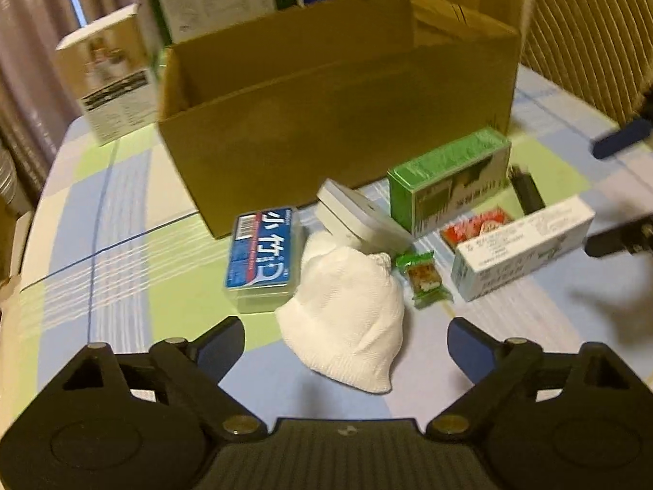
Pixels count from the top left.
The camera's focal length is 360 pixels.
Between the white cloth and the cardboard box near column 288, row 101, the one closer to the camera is the white cloth.
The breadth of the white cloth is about 74 mm.
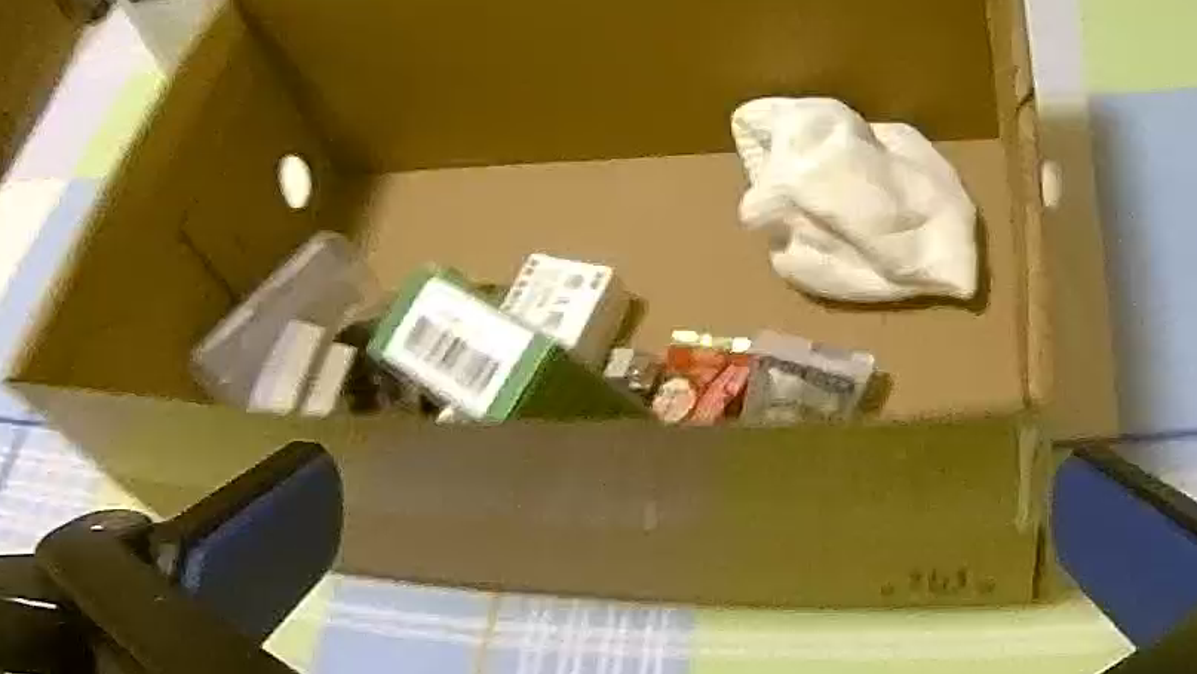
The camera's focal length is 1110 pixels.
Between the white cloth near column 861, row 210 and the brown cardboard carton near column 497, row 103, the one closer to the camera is the white cloth.
